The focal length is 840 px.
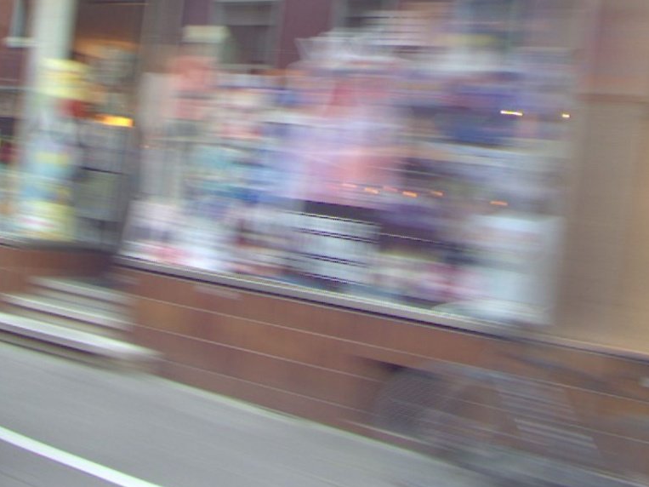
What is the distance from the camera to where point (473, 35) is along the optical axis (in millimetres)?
5872

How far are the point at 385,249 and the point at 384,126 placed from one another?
78cm

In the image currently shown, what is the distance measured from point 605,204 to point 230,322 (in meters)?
2.54

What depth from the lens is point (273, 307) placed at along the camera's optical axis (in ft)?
18.8

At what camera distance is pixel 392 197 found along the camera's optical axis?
564 cm

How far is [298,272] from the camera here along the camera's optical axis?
573cm

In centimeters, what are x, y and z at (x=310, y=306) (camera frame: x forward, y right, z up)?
(558, -11, -40)

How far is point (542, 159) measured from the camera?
18.6 ft

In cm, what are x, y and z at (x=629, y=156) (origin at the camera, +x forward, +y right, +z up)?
(486, 169, 47)

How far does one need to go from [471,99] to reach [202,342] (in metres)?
2.49

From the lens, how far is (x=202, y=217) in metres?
6.27

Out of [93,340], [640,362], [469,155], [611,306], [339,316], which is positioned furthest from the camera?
[93,340]

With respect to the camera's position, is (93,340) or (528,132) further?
(93,340)

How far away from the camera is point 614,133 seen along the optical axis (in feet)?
15.9

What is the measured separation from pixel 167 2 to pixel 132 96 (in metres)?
1.61

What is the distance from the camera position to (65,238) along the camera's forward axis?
7714 mm

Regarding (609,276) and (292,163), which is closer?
(609,276)

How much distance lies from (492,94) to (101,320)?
10.9 ft

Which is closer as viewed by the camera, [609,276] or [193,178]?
[609,276]

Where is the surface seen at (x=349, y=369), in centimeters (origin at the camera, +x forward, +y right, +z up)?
(543, 15, -77)

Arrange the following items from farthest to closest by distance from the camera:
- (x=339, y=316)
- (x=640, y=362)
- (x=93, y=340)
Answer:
1. (x=93, y=340)
2. (x=339, y=316)
3. (x=640, y=362)

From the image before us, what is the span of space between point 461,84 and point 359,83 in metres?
0.75

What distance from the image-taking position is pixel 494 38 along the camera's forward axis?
5.83 m
